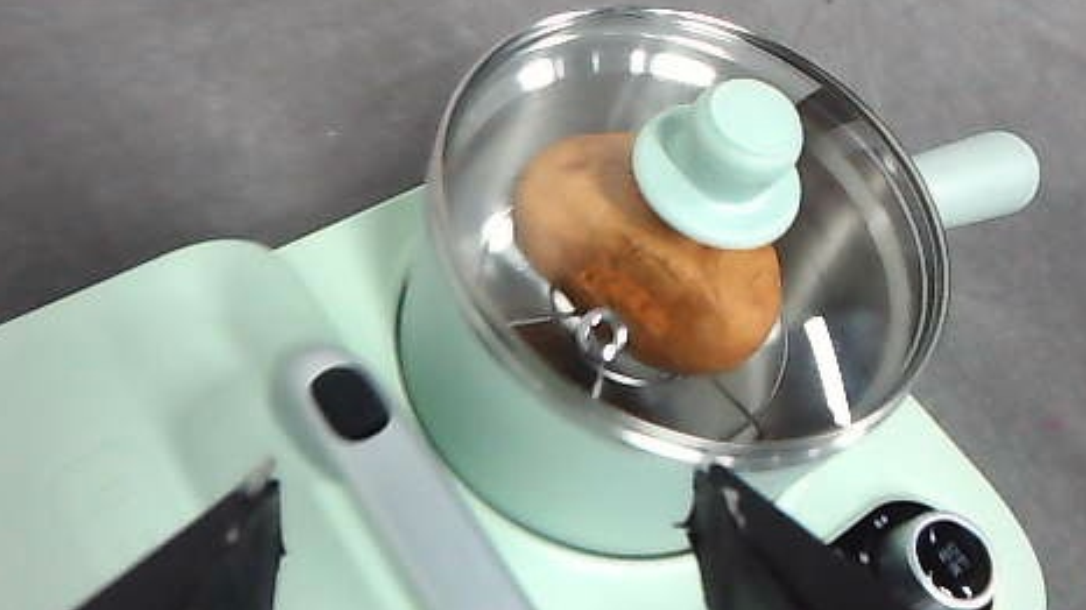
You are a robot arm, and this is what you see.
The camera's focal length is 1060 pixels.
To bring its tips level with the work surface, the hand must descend 27.1 cm.
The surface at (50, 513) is 8.8 cm above the work surface.
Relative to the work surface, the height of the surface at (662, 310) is 13.6 cm.
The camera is 38.8 cm above the work surface.
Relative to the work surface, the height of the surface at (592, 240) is 13.7 cm.
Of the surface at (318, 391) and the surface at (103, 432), the surface at (318, 391) is higher.
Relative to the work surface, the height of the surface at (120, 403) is 8.9 cm.
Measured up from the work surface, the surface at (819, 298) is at 11.3 cm.
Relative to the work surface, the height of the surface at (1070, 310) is 0.0 cm.
